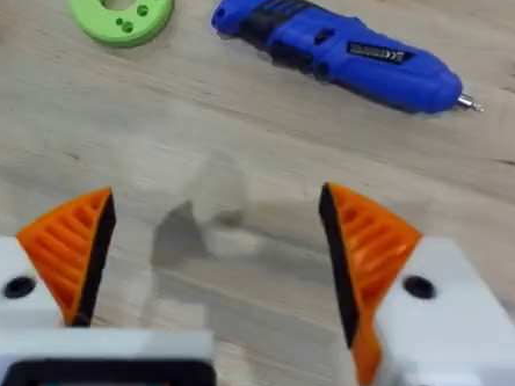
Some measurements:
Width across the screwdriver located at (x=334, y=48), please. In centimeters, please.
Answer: approx. 5.1 centimeters
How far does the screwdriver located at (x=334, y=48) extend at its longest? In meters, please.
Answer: approx. 0.226 meters
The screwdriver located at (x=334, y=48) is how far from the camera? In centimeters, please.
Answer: approx. 32.8 centimeters
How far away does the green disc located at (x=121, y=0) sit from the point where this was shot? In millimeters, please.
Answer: approx. 381 millimeters
